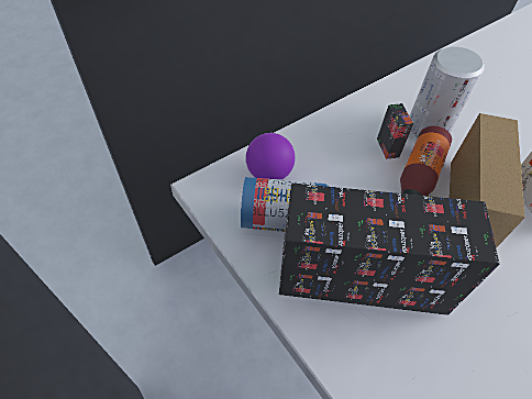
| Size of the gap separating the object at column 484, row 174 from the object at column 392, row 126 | 7.3 centimeters |
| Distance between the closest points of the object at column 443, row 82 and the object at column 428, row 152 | 1.2 centimeters |
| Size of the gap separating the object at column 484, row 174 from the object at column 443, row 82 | 4.1 centimeters |
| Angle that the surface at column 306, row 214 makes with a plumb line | 90° |
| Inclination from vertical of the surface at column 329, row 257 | 0° |
